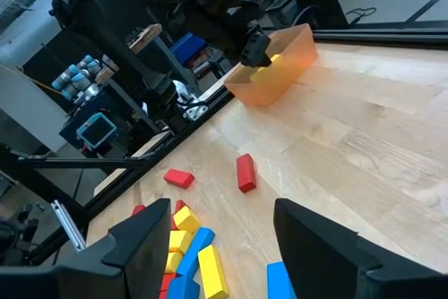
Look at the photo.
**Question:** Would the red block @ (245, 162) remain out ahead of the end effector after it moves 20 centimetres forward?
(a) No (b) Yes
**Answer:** b

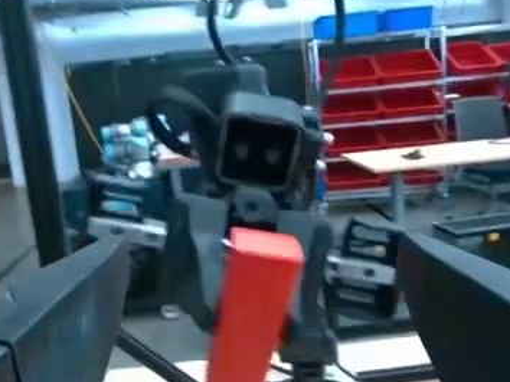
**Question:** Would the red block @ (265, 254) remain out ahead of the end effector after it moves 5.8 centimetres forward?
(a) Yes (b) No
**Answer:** b

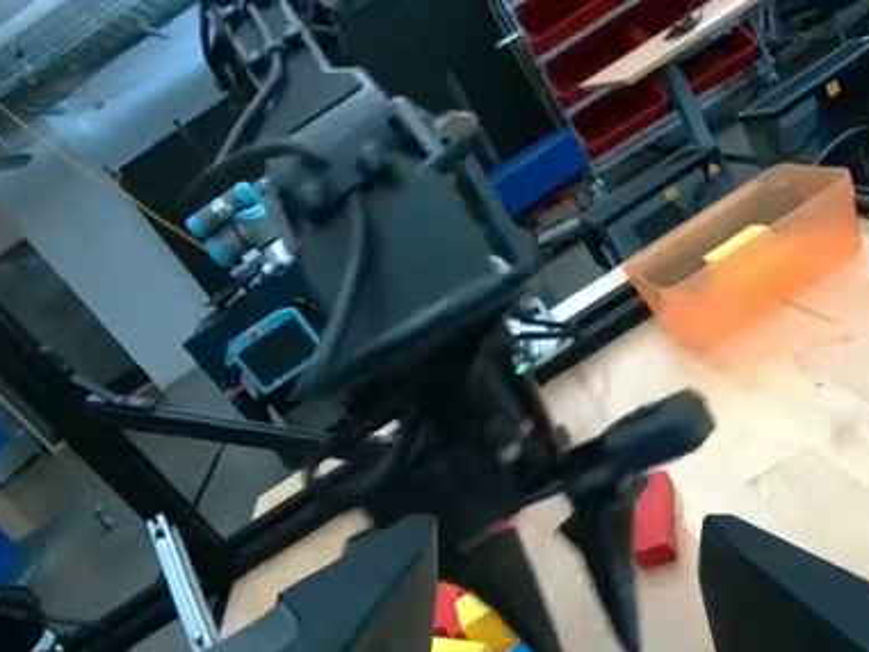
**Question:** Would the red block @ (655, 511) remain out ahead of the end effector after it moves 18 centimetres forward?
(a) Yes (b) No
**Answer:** a

